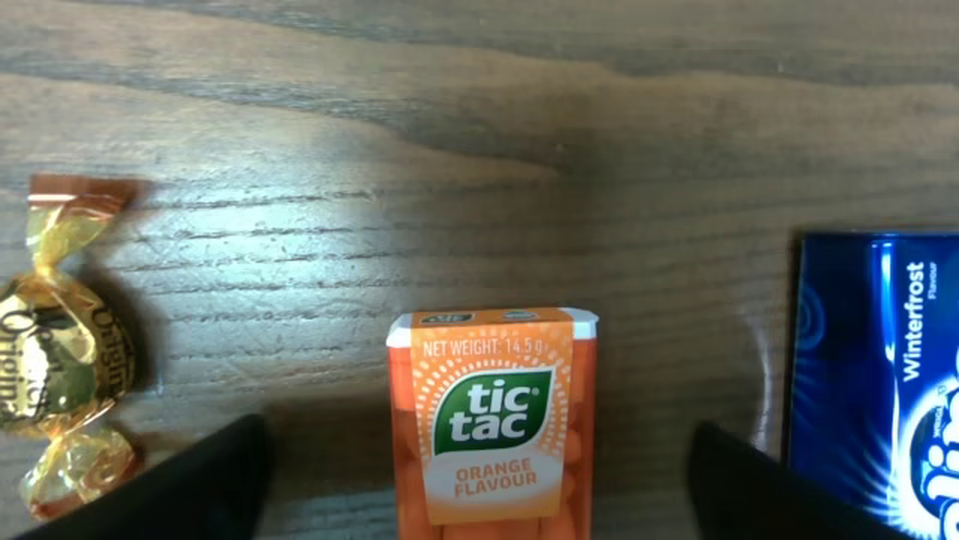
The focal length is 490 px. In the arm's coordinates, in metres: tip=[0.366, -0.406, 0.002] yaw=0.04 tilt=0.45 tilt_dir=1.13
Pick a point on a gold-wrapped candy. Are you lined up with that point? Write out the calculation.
Gold-wrapped candy: pixel (62, 360)
Where the gripper would land: (470, 451)
Offset right in the picture ≈ -0.070 m
Offset up in the picture ≈ 0.021 m
Picture right, in the arm's axes = (cos(yaw), sin(yaw)) = (cos(0.04), sin(0.04)) = (0.999, 0.040)
Picture up, in the arm's axes = (-sin(yaw), cos(yaw)) = (-0.040, 0.999)
Move = offset right · picture right + offset up · picture up = -0.070 · (0.999, 0.040) + 0.021 · (-0.040, 0.999) = (-0.071, 0.018) m
Goal = tip + move = (0.366, -0.406) + (-0.071, 0.018) = (0.295, -0.388) m
Length of the move = √((-0.071)² + 0.018²) = 0.073 m
Lined up (within 0.02 m)? 0.073 ≥ 0.02, so no
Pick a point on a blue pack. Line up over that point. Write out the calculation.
Blue pack: pixel (884, 374)
Where the gripper would land: (470, 451)
Offset right in the picture ≈ 0.074 m
Offset up in the picture ≈ 0.018 m
Picture right, in the arm's axes = (cos(yaw), sin(yaw)) = (cos(0.04), sin(0.04)) = (0.999, 0.040)
Picture up, in the arm's axes = (-sin(yaw), cos(yaw)) = (-0.040, 0.999)
Move = offset right · picture right + offset up · picture up = 0.074 · (0.999, 0.040) + 0.018 · (-0.040, 0.999) = (0.073, 0.021) m
Goal = tip + move = (0.366, -0.406) + (0.073, 0.021) = (0.439, -0.385) m
Length of the move = √(0.073² + 0.021²) = 0.076 m
Lined up before the move (within 0.02 m)? 0.076 ≥ 0.02, so no
